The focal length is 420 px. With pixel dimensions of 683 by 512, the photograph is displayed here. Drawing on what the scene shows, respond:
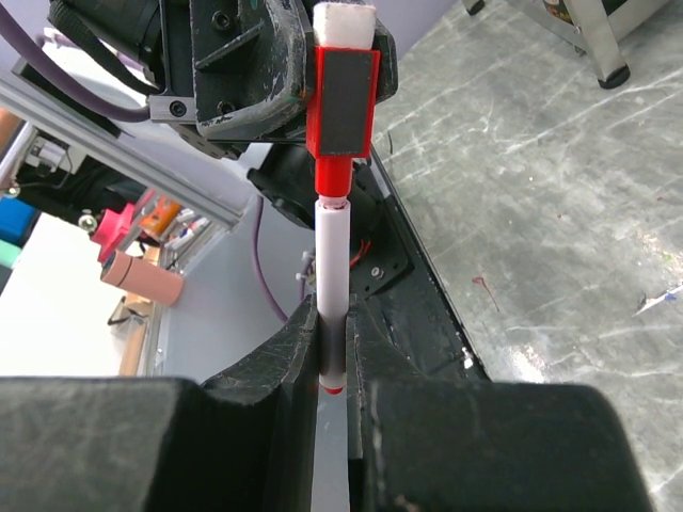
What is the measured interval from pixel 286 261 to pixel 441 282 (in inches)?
10.39

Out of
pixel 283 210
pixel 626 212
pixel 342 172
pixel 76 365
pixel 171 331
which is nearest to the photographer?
pixel 342 172

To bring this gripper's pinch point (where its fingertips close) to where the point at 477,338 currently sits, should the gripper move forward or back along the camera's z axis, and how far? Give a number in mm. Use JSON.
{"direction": "forward", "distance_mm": 193}

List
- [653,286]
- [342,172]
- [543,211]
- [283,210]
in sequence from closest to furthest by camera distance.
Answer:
[342,172], [653,286], [543,211], [283,210]

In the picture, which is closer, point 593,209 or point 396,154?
point 593,209

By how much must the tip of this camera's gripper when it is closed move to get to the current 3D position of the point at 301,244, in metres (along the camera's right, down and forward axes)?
(-0.062, -0.032, 0.434)

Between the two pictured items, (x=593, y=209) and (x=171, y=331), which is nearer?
(x=593, y=209)

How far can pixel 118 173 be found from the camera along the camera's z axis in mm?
1278

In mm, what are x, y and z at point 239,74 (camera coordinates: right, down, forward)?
(-38, -62, 143)

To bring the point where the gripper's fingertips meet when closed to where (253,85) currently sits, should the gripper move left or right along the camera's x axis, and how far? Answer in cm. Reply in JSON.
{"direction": "left", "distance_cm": 2.6}

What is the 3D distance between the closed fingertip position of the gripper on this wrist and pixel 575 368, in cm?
21.4

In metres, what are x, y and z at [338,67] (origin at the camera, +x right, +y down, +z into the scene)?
(-0.002, -0.038, 0.085)

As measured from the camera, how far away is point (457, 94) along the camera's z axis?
19.64 inches

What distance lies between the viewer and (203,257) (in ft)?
2.663

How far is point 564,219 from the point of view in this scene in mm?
335

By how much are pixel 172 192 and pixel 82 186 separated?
2.511ft

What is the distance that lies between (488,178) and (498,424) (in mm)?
406

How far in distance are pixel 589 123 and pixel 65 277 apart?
2.592 m

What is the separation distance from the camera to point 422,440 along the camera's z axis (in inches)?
1.24

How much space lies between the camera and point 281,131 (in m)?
0.136

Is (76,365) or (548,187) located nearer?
(548,187)

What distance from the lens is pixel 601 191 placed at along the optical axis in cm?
32.4

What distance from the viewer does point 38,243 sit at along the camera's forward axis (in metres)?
2.239

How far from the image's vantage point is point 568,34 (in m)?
0.392

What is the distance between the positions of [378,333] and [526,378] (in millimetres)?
240

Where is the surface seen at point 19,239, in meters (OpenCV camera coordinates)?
(-1.884, -0.085, 2.365)

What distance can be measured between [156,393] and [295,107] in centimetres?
7.7
